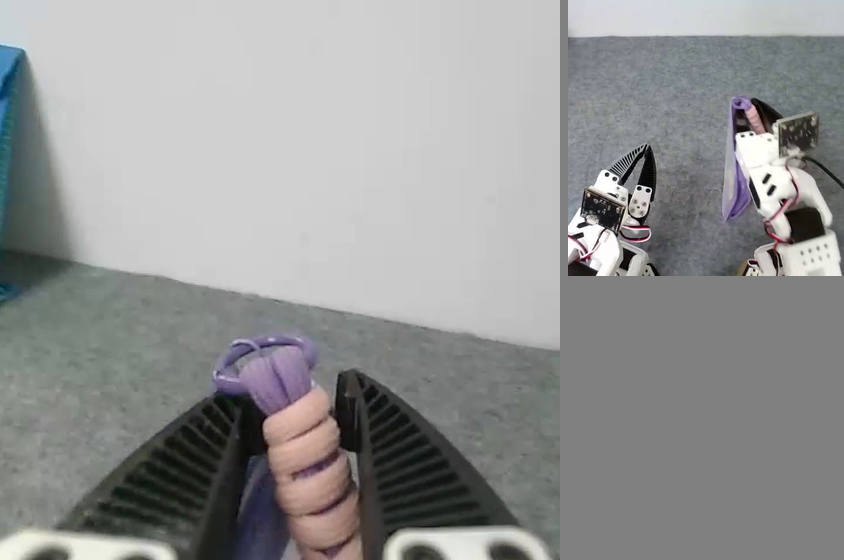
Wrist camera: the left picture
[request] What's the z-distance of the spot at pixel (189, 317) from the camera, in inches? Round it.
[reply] 18
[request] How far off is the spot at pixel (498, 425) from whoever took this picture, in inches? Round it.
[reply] 14
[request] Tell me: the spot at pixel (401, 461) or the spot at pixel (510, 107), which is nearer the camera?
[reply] spot at pixel (401, 461)
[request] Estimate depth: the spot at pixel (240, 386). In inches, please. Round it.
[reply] 5
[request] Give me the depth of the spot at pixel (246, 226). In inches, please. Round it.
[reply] 20
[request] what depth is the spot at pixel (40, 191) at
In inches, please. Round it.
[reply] 22
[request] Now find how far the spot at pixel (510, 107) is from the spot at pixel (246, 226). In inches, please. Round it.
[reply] 10
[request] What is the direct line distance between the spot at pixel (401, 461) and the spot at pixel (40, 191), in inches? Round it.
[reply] 21
